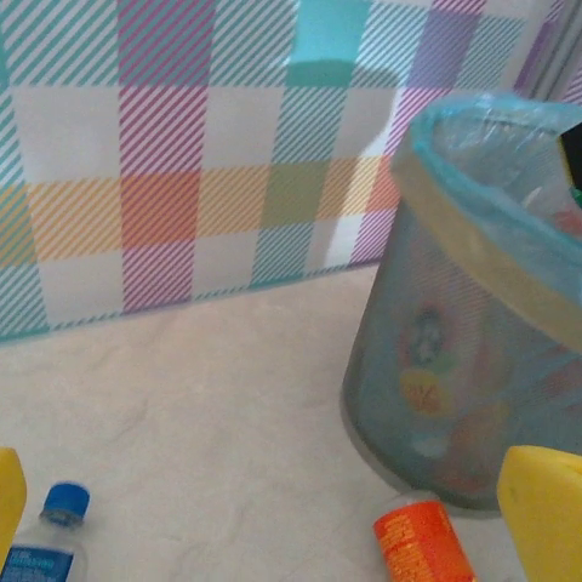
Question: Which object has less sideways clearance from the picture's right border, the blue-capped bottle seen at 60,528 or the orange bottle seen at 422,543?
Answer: the orange bottle

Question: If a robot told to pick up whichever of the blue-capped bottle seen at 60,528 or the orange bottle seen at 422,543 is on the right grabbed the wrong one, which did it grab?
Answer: the blue-capped bottle

